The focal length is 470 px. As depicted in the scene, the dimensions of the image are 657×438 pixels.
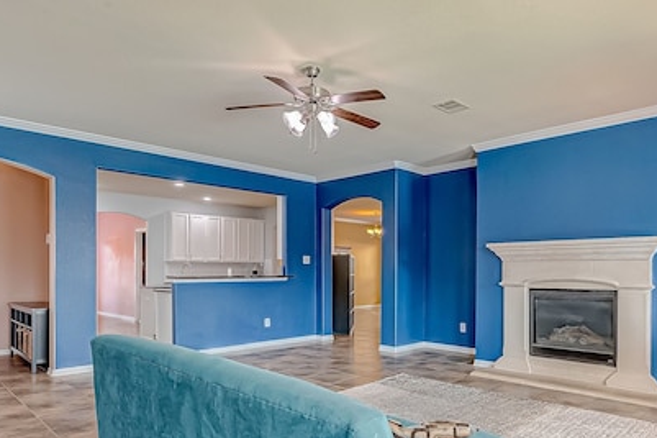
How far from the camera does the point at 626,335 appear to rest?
4.42m

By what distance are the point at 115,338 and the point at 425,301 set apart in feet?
17.8

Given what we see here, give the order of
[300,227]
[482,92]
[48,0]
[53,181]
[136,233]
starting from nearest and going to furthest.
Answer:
[48,0] < [482,92] < [53,181] < [300,227] < [136,233]

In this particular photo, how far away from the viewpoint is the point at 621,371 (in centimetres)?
439

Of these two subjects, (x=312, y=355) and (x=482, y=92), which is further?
(x=312, y=355)

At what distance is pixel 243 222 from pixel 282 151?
3.32m

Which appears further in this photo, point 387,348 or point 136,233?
point 136,233

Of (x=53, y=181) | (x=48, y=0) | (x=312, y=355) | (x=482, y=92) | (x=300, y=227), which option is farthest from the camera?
(x=300, y=227)

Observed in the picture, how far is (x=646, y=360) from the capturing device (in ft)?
14.1

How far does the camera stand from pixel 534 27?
3.04 meters

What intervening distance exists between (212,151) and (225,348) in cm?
277

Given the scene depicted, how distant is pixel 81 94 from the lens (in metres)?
4.18

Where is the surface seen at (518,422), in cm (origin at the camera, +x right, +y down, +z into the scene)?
(149, 160, 347)

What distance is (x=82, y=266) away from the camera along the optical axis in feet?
17.3

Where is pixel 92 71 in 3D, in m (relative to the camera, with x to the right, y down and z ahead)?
(-1.79, -1.10, 3.71)

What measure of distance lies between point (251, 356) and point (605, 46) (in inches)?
203

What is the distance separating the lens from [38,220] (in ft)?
22.6

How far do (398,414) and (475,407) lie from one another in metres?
0.70

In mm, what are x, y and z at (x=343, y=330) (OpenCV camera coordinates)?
(291, 2184, 8795)

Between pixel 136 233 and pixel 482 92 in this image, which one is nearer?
pixel 482 92

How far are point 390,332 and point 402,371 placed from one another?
1.35m

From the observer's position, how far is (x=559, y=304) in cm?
494

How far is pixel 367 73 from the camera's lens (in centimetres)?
373
